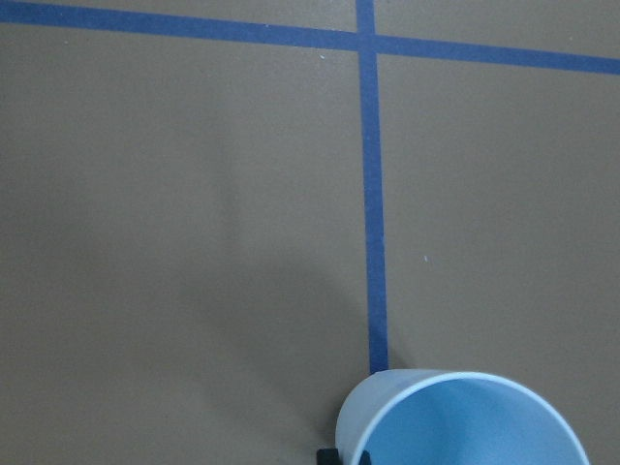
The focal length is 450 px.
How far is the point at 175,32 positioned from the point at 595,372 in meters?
0.285

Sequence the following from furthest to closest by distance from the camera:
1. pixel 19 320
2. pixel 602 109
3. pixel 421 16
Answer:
1. pixel 602 109
2. pixel 421 16
3. pixel 19 320

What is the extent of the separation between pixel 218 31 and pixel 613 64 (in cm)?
23.3

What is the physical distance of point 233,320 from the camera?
208mm

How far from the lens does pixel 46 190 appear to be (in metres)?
0.193

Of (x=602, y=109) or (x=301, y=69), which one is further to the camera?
(x=602, y=109)

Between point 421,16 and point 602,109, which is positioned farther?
point 602,109

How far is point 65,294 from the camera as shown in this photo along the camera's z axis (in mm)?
192

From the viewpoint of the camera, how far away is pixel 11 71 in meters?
0.193

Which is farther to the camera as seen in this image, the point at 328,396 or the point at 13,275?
the point at 328,396

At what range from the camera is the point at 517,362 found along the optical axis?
0.241m

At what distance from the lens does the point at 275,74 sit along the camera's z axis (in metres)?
0.220

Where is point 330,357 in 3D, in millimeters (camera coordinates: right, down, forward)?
(10, 60, 217)

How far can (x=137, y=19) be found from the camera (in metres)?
0.206

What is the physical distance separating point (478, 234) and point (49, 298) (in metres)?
0.208

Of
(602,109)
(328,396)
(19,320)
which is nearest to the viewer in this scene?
(19,320)

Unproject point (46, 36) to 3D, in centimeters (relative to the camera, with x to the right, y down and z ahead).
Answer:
(-11.6, -8.7, 19.7)

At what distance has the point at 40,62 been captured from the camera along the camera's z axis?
0.195 m

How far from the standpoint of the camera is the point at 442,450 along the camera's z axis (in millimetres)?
221

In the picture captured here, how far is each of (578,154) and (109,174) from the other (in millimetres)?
251

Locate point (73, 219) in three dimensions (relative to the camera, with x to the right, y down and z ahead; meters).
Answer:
(-0.103, -0.006, 0.195)

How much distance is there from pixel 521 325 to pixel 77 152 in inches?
9.32

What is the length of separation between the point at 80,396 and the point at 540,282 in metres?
0.235
